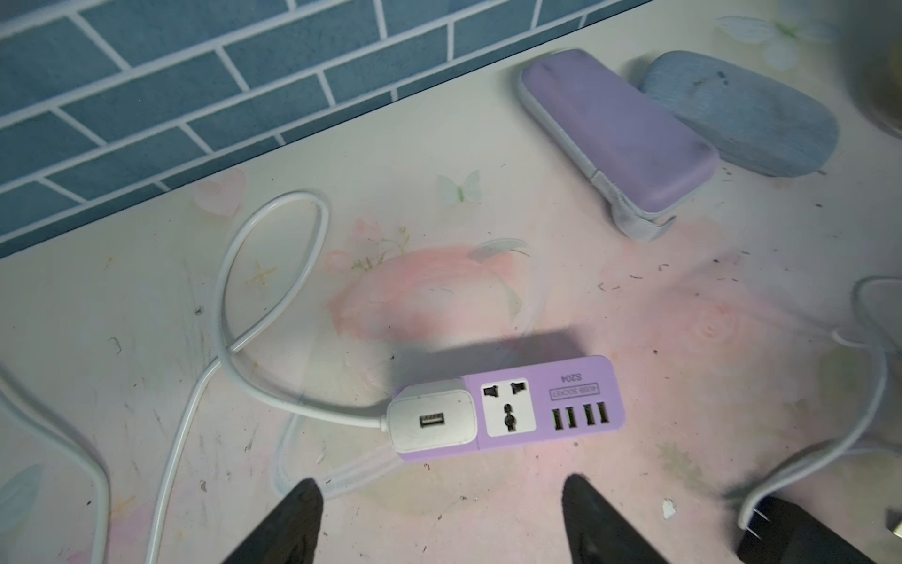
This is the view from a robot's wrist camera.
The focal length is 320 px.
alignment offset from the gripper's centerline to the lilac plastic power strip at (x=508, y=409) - Right by 0.047 meters / down by 0.072 meters
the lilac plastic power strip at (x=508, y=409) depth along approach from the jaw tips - 0.101 meters
